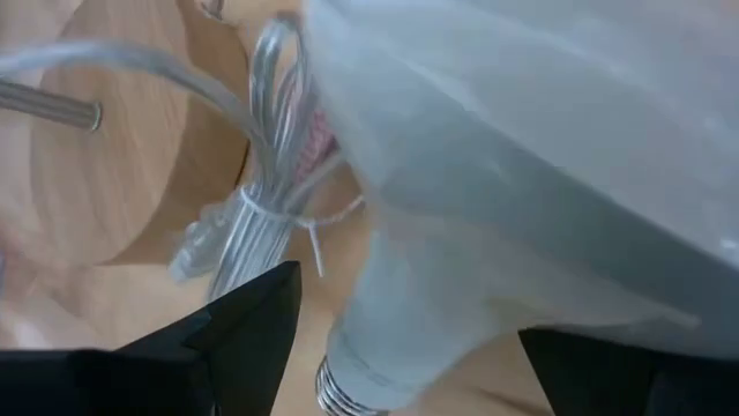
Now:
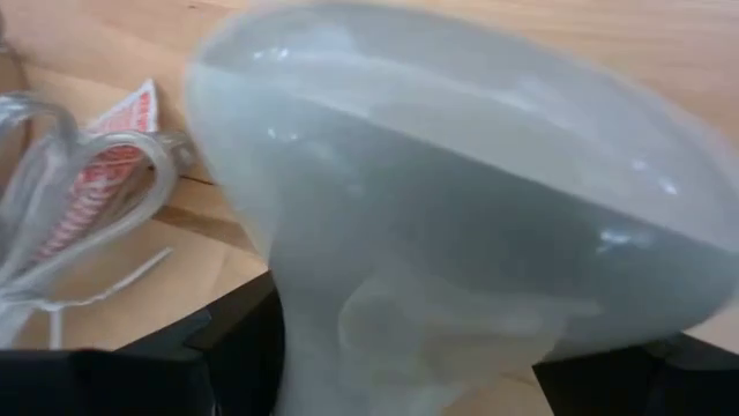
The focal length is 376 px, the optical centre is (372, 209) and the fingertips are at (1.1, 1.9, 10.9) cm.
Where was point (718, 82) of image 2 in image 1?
out of view
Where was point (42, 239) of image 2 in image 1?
[298, 161]
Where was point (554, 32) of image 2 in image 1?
out of view
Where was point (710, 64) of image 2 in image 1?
out of view
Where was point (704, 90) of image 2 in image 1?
out of view
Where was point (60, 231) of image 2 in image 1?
[309, 154]
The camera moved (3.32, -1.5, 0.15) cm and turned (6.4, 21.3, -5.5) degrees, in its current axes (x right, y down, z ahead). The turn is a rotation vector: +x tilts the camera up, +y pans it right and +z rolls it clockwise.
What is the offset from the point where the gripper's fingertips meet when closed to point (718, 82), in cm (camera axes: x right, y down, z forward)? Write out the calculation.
Match in image 1: out of view, so can't triangulate
Estimated depth ≈ 9.1 cm
Right of the camera = (x − centre x) × depth / focal length = (718 − 372) × 9.1 / 376 = 8.4 cm
Down from the camera = (y − centre y) × depth / focal length = (82 − 209) × 9.1 / 376 = -3.1 cm
Offset = (right, down, depth) − fingertips = (8.4, -3.1, 9.1) − (1.1, 1.9, 10.9) = (7.3, -5.0, -1.8) cm
Is that point where the fingertips would close? no
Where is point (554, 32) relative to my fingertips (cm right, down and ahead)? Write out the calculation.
Match in image 1: out of view, so can't triangulate
Estimated depth ≈ 10.2 cm
Right of the camera = (x − centre x) × depth / focal length = (554 − 372) × 10.2 / 376 = 4.9 cm
Down from the camera = (y − centre y) × depth / focal length = (32 − 209) × 10.2 / 376 = -4.8 cm
Offset = (right, down, depth) − fingertips = (4.9, -4.8, 10.2) − (1.1, 1.9, 10.9) = (3.8, -6.7, -0.7) cm
Is that point where the fingertips would close? no
